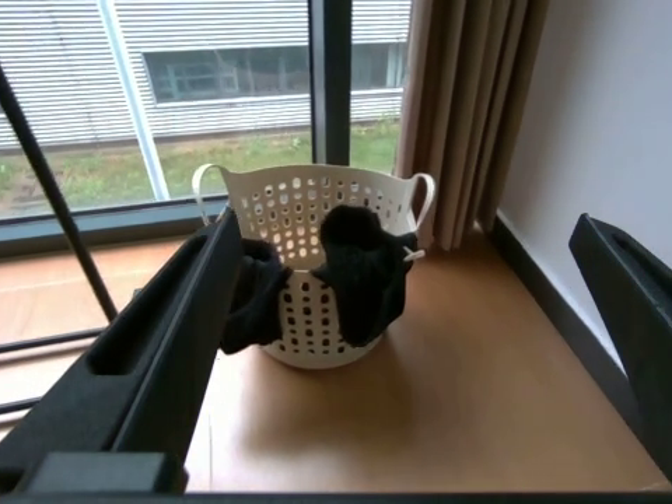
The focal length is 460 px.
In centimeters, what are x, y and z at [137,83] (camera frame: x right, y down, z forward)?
(-47.9, -41.1, 114.2)

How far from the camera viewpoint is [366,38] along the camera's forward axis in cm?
112.2

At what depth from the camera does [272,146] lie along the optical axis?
1.26 metres

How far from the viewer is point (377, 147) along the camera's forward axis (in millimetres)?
1286

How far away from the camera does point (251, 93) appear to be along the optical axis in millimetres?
1172

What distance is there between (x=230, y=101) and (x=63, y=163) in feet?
1.52

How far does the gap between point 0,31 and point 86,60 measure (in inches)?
6.65

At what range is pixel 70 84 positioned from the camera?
1130mm

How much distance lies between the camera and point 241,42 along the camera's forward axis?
3.652 ft

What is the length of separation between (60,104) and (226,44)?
42.6cm

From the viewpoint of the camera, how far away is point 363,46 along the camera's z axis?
1.14 meters

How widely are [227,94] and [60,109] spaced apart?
39.8 centimetres

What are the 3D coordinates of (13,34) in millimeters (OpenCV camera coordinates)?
(-716, -486, 1066)

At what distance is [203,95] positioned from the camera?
1165 mm

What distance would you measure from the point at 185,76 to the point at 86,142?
1.021 ft

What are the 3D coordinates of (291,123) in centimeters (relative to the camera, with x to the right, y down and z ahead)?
(-11.6, -34.3, 123.0)

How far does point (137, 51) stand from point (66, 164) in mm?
360

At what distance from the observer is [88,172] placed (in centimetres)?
124.3
